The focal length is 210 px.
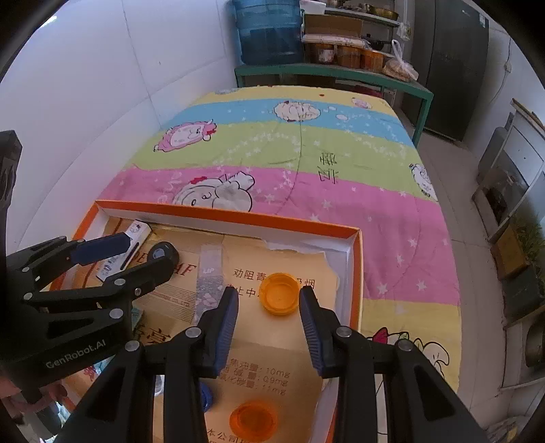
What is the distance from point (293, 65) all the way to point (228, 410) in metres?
0.927

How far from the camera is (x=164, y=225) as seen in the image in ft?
0.648

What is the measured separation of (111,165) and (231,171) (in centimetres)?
24.8

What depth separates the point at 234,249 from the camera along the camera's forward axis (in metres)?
0.176

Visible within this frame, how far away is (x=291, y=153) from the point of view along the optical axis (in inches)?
9.97

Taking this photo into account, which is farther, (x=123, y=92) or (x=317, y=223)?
(x=123, y=92)

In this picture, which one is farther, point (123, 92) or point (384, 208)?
point (123, 92)

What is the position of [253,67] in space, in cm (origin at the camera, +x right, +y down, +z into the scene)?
(-6.8, -67.5, 62.2)

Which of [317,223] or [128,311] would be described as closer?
[128,311]

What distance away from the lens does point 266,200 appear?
209 millimetres

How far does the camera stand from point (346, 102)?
0.362m

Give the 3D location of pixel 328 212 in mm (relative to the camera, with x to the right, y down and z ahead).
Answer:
(56, -25, 196)

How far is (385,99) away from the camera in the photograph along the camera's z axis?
1.345 m

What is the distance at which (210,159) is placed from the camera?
0.261 m

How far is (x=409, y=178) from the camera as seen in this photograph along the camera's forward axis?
0.219 meters

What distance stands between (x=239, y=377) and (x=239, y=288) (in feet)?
0.223

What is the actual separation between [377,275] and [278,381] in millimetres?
114

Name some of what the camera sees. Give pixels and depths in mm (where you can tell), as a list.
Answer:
- blue cap (206, 395)
- upturned orange cap (279, 292): 150 mm
